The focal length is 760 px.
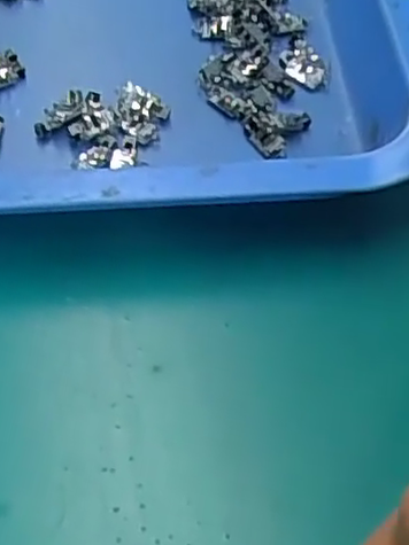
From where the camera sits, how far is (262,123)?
1.157 ft

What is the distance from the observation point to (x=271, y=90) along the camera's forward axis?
1.220ft

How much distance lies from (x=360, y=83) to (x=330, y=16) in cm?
5.8

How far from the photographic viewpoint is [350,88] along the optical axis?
0.37 meters

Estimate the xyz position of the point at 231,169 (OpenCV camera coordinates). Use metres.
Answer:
(0.009, -0.039, 0.294)

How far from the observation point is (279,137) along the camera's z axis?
348mm

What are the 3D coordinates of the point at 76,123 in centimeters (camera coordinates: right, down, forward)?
(-5.8, -6.7, 34.4)

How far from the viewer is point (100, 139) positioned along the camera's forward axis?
344 mm

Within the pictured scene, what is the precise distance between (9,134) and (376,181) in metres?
0.17

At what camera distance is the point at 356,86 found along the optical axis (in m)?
0.37

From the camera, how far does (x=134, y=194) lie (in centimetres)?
28.9

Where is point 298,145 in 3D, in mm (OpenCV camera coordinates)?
(41, -57, 354)

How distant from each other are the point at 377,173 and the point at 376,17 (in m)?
0.11

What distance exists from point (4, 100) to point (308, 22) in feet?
0.52

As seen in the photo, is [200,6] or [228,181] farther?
[200,6]

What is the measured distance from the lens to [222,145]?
1.170 feet

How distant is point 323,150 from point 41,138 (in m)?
0.13

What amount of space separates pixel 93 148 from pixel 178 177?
0.07 m

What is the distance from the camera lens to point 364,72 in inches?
14.31
